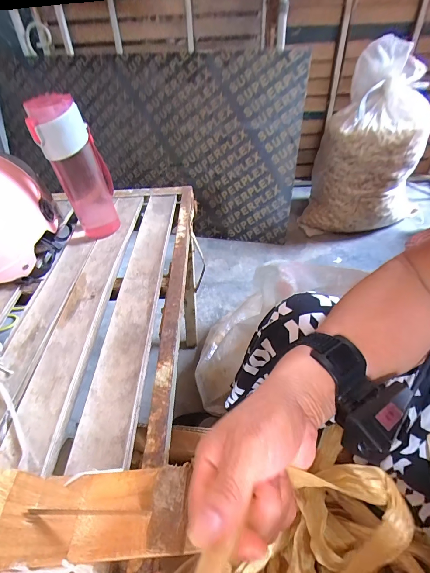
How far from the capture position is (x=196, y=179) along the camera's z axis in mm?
1234

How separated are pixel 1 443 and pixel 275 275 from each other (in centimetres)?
60.6

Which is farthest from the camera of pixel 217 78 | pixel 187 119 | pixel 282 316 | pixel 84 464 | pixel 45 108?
pixel 187 119

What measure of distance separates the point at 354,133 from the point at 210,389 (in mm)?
1033

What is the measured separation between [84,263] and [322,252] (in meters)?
0.95

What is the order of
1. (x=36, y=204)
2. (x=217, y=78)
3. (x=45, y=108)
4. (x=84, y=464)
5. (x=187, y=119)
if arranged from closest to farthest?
1. (x=84, y=464)
2. (x=45, y=108)
3. (x=36, y=204)
4. (x=217, y=78)
5. (x=187, y=119)

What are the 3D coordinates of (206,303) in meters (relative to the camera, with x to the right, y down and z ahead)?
(-0.028, 0.056, 1.002)

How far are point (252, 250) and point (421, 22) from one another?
1543mm

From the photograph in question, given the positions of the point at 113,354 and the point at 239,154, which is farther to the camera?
the point at 239,154

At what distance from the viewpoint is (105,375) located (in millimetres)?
366

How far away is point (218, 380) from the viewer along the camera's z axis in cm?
63.3

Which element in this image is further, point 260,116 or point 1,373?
point 260,116

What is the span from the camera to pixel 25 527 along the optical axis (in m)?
0.19

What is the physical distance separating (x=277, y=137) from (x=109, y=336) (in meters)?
0.99

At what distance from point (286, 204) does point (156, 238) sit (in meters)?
0.79

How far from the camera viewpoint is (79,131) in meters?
0.47

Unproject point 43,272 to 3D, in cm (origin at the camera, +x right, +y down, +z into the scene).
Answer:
(-28.4, -2.3, 51.0)

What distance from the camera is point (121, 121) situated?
3.949ft

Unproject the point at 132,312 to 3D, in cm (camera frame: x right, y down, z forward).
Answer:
(-11.6, 3.7, 43.3)

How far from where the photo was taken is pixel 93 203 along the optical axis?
1.772 feet

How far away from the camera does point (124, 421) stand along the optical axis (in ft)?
1.06

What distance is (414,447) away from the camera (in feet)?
1.01

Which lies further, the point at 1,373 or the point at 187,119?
the point at 187,119
